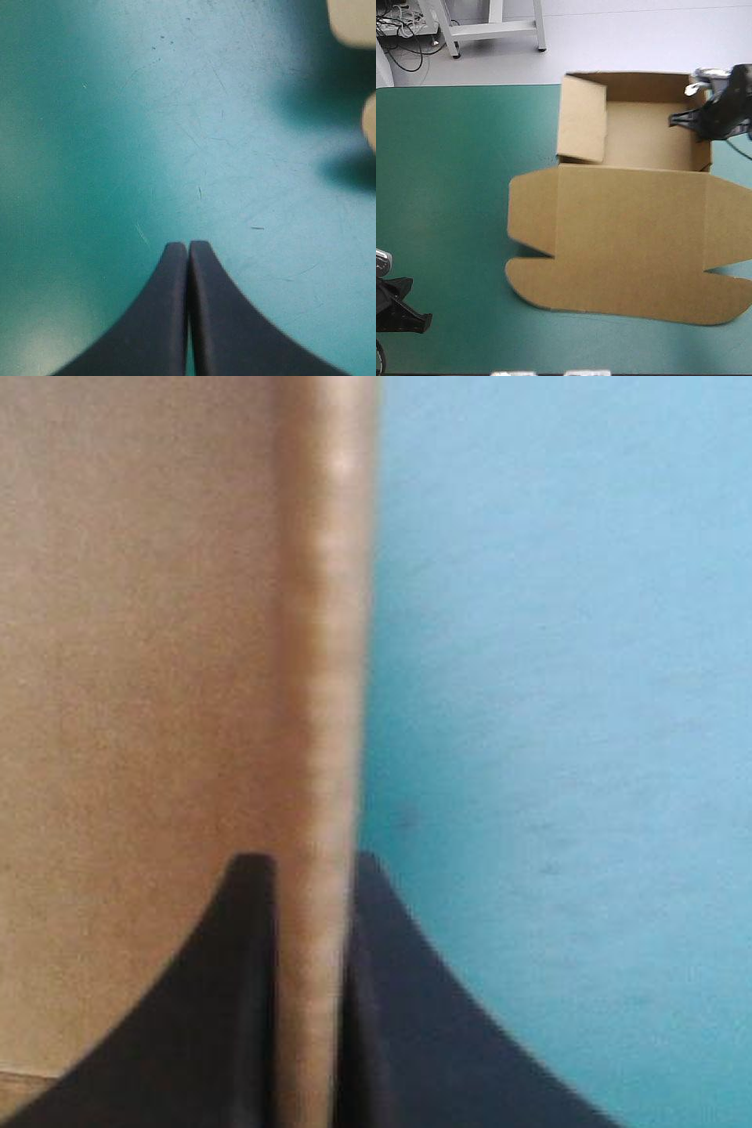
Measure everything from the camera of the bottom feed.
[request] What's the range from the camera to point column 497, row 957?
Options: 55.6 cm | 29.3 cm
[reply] 29.3 cm
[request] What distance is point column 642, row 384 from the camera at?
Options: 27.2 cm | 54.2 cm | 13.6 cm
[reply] 27.2 cm
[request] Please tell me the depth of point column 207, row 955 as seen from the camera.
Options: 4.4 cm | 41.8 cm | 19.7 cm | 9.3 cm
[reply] 9.3 cm
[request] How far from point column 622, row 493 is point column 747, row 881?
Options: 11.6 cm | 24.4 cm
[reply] 11.6 cm
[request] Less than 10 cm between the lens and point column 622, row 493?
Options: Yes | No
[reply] No
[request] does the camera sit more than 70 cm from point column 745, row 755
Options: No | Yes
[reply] No
